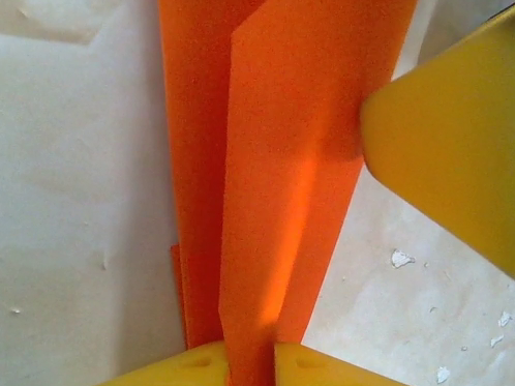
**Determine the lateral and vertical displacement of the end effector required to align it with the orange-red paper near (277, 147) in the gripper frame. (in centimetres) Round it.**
right: 0 / up: 5

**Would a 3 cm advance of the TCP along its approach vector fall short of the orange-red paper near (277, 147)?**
No

